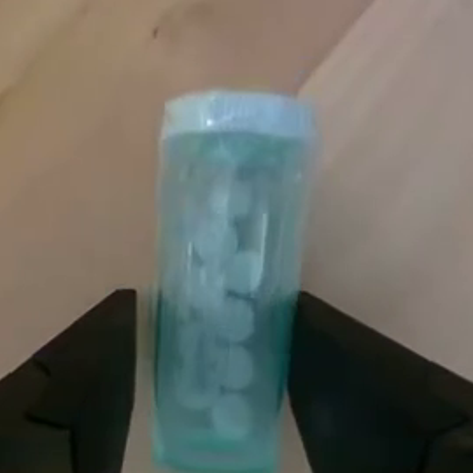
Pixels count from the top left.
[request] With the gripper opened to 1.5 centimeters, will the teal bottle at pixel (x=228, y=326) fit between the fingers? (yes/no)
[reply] no
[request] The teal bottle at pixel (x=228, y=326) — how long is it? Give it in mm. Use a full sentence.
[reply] From one end to the other, the teal bottle at pixel (x=228, y=326) is roughly 68 millimeters.
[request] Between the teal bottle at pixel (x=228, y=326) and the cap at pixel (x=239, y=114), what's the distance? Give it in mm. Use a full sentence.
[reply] The direct distance between the teal bottle at pixel (x=228, y=326) and the cap at pixel (x=239, y=114) works out to 37 millimeters.
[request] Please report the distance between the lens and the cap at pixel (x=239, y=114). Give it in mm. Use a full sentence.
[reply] The camera is separated from the cap at pixel (x=239, y=114) by 98 millimeters.
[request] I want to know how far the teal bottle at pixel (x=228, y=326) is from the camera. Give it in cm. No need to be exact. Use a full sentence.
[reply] The range from the camera to the teal bottle at pixel (x=228, y=326) is 10 centimeters.
